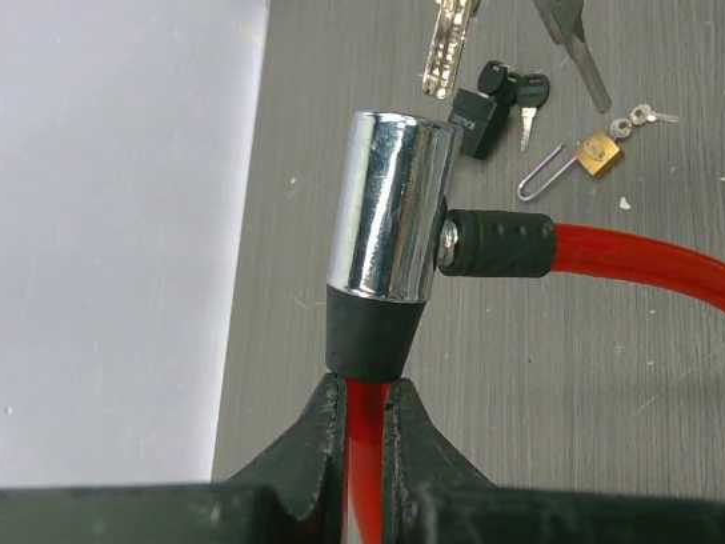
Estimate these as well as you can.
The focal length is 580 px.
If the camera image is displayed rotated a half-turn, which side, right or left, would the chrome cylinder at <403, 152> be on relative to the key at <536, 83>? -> right
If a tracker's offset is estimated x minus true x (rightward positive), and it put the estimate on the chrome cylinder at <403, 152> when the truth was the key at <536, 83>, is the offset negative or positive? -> negative
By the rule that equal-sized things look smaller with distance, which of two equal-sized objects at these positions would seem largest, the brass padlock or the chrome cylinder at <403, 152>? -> the chrome cylinder
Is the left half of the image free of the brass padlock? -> yes
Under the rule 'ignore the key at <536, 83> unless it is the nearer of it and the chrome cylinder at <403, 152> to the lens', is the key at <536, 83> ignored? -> yes
